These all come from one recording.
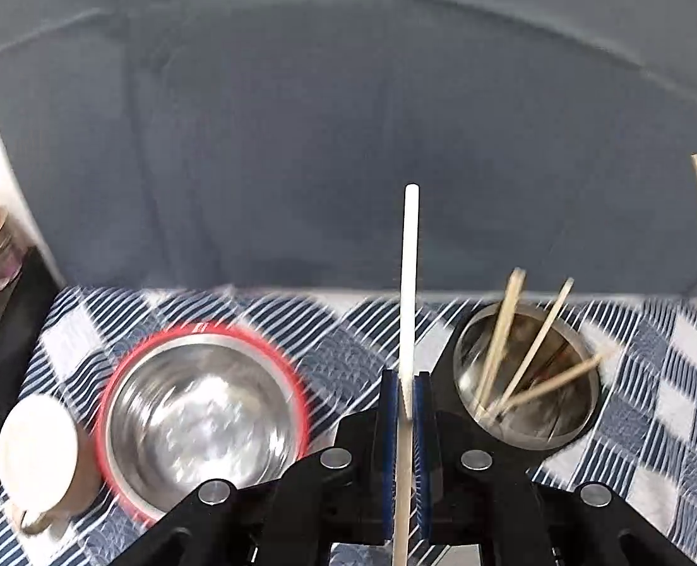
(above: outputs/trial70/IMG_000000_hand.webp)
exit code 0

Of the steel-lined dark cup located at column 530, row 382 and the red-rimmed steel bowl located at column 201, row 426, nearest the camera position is the steel-lined dark cup.
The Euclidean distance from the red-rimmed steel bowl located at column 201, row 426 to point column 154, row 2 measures 33.7 cm.
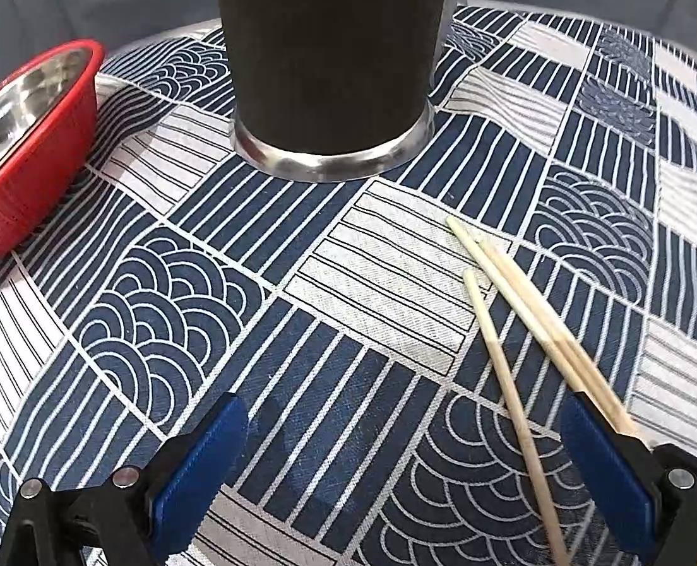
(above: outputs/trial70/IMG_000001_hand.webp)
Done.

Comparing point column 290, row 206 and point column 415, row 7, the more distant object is point column 290, row 206.
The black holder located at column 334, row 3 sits 11.3 cm from the camera.
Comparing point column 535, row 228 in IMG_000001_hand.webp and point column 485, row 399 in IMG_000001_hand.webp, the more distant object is point column 535, row 228 in IMG_000001_hand.webp.
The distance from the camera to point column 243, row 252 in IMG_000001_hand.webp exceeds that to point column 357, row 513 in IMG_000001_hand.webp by 5.2 cm.
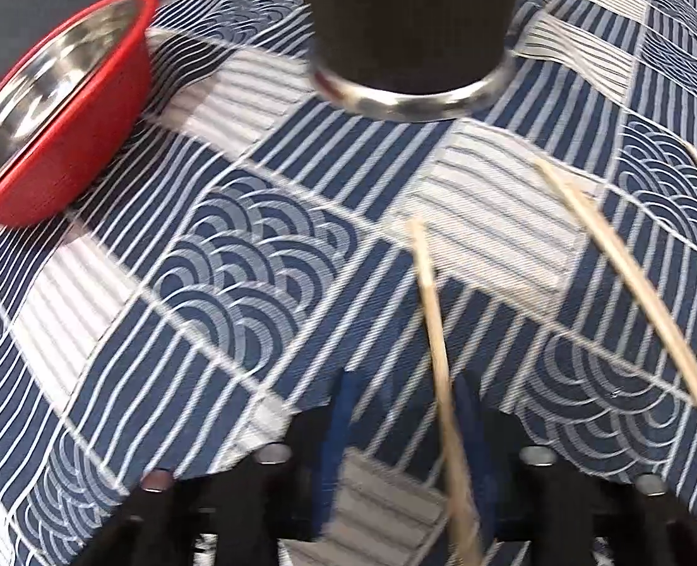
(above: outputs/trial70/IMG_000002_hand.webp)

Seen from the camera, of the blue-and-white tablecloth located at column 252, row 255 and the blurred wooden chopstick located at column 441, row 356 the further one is the blue-and-white tablecloth.
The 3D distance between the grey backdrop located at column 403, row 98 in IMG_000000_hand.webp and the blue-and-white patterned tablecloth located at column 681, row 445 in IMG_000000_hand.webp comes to 50.9 cm.
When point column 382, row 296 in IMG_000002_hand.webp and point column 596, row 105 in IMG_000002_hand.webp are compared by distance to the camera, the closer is point column 382, row 296 in IMG_000002_hand.webp.
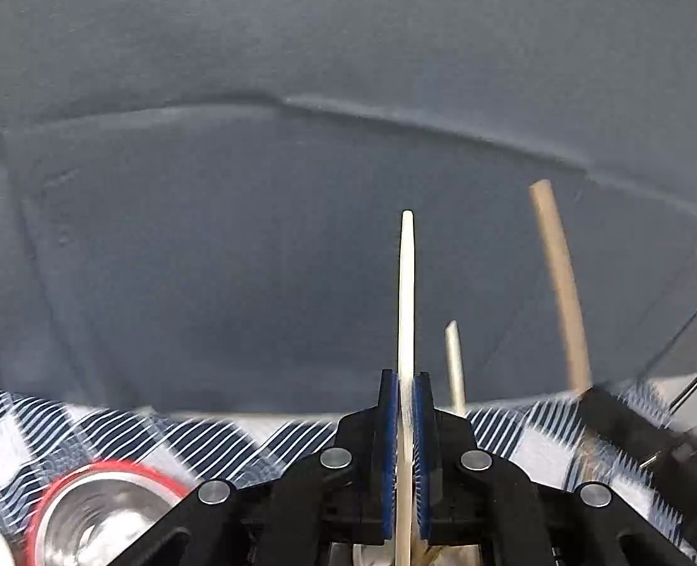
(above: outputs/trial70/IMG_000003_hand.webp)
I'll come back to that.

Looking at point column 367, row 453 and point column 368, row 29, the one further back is point column 368, row 29.
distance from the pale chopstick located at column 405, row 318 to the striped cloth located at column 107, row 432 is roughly 37.4 cm
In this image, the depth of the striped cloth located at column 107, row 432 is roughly 33.4 cm.
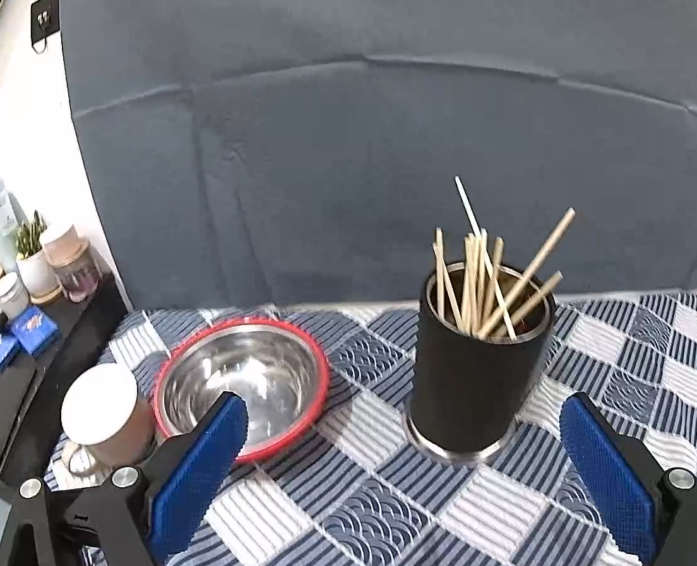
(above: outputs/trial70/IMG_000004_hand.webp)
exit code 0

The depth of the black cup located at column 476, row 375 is 27.1 cm.
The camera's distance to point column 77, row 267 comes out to 45.1 cm.
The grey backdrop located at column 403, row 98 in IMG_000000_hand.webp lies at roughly 26.1 cm from the camera.
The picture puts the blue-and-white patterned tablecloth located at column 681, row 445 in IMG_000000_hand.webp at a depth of 32.0 cm.
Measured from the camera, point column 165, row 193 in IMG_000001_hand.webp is 18.5 cm away.
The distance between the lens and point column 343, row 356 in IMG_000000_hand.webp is 38.9 cm.
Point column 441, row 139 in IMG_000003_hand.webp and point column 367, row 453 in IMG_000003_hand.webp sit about 18.4 cm from each other.
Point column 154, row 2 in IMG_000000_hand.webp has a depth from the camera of 19.2 cm.
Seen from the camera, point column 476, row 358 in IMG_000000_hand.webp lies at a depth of 23.8 cm.
